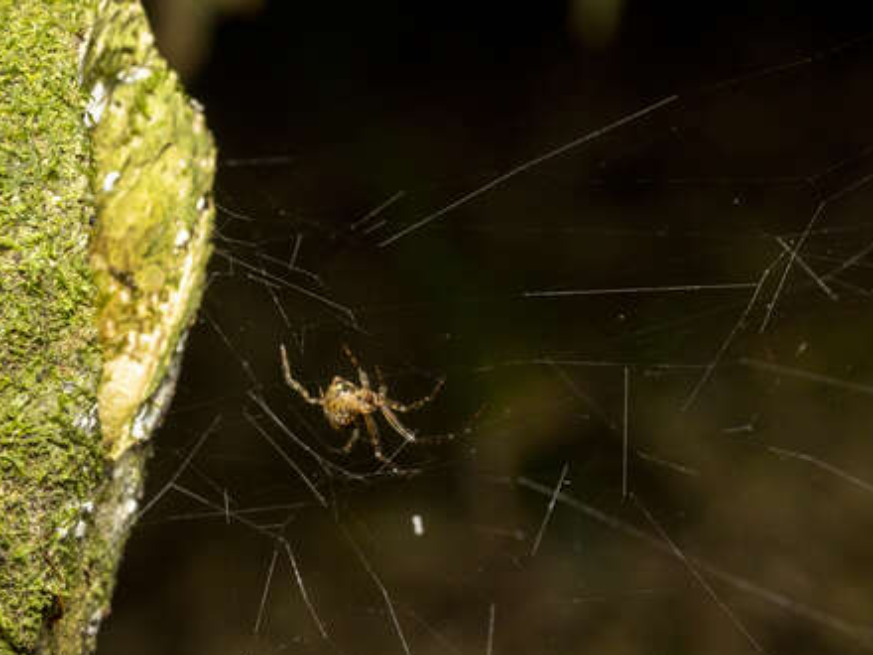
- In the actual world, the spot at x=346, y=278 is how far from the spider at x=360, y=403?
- 1.5 cm.
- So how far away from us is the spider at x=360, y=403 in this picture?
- 12.2 cm.
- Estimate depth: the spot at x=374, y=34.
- 11.1 cm.
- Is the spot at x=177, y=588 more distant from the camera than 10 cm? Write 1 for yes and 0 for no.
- 1
